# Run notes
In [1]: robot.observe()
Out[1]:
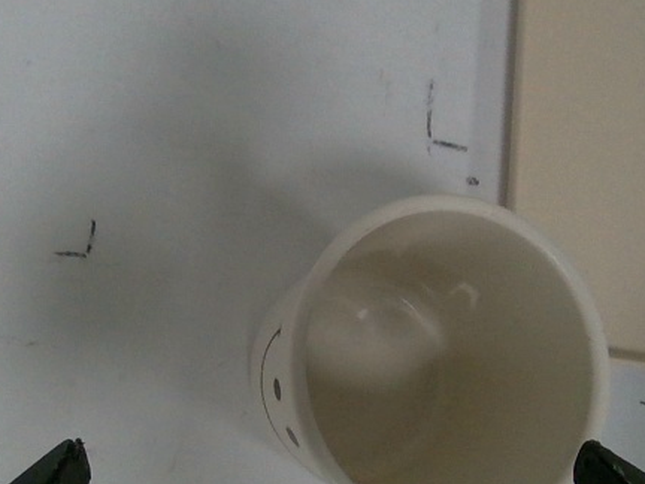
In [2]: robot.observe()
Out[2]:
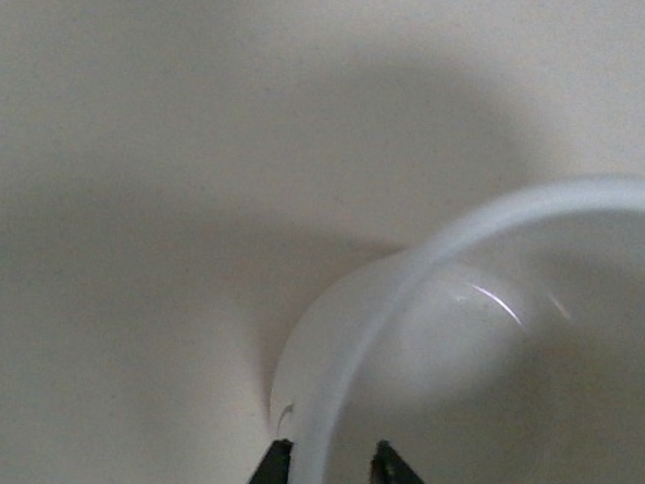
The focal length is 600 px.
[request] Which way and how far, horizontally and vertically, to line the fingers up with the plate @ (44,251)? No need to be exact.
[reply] Left: 7 centimetres / up: 1 centimetre.
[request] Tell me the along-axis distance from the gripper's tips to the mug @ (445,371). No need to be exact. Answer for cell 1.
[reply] Approx. 12 centimetres.
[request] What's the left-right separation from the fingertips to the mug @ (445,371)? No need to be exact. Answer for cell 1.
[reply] Right: 7 centimetres.
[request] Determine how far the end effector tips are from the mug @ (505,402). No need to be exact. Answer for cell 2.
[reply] Approx. 9 centimetres.
